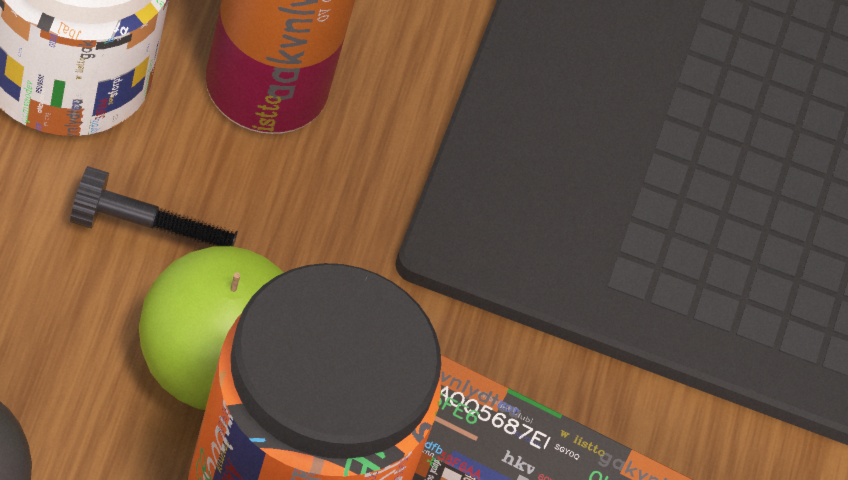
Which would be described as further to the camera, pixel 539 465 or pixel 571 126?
pixel 571 126

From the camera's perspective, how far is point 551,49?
1505mm

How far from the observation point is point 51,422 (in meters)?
1.38

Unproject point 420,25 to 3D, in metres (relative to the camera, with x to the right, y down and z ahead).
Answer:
(-0.002, -0.093, 1.514)

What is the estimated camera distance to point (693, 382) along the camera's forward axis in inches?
56.44

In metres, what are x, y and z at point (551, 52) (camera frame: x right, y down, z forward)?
(0.055, -0.081, 1.504)

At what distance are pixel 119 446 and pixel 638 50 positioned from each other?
0.995 feet

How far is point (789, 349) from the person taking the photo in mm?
1442

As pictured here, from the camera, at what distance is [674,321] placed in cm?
144.1

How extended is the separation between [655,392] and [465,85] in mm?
160

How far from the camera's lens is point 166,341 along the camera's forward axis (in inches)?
53.20

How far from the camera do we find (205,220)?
4.722ft

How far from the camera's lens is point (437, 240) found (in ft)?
4.73

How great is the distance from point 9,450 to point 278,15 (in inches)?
8.54

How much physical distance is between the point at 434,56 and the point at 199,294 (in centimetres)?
20.8

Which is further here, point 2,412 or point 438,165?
point 438,165

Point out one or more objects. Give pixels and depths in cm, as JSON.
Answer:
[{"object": "jar", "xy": [322, 382], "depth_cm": 123.3}]
